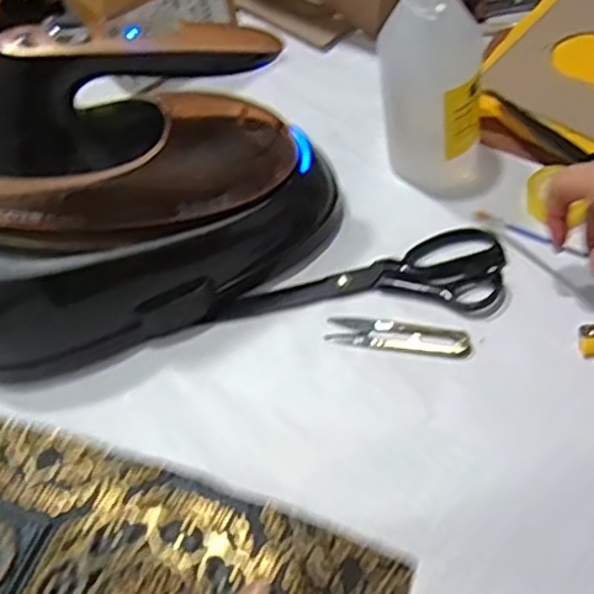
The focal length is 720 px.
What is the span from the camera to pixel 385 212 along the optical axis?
0.580 meters

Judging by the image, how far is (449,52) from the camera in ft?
1.643

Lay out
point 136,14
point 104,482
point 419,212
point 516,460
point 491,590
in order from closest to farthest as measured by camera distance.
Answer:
point 104,482, point 491,590, point 516,460, point 419,212, point 136,14

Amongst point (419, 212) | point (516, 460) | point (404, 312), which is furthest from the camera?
point (419, 212)

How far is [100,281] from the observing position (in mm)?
548

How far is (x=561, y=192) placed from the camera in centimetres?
44.6

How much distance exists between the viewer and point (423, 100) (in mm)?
533

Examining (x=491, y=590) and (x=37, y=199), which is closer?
(x=491, y=590)

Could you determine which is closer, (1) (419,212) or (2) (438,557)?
(2) (438,557)

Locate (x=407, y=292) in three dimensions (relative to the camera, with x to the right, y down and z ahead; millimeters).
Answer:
(82, -3, 524)

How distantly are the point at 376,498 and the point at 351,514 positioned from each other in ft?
0.059

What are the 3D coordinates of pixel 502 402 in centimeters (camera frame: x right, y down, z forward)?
(13.8, 7.1, 46.9)

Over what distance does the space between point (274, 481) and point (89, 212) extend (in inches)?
8.30

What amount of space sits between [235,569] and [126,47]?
35.9 cm

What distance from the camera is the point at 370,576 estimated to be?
0.543 ft

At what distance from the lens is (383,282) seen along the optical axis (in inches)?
21.11

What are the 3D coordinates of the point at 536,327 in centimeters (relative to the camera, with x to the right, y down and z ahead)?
(17.0, 2.2, 49.1)

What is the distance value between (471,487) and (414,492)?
36 millimetres

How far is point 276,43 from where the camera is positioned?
1.621ft

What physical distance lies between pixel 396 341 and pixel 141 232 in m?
0.190

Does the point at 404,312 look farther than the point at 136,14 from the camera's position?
No

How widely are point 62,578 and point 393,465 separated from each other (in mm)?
292

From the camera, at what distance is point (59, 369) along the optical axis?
1.776ft
